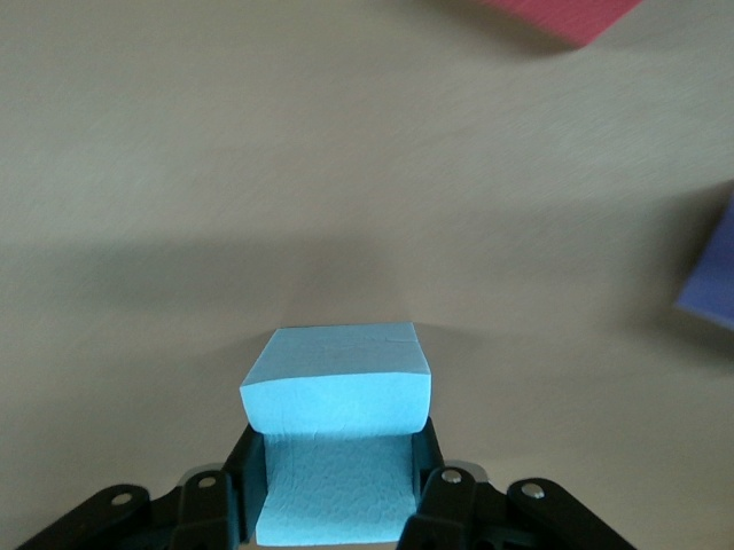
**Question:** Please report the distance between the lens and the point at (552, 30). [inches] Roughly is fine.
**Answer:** Around 7 inches.

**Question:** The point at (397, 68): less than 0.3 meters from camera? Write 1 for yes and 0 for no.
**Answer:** 1

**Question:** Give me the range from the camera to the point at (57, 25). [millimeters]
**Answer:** It's about 179 millimeters away.

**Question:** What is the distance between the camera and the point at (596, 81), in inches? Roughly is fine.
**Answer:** Maybe 7 inches.

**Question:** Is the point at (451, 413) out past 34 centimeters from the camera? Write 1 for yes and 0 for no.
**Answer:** 0

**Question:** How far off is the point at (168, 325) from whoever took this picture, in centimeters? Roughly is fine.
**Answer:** It's roughly 20 centimeters from the lens.

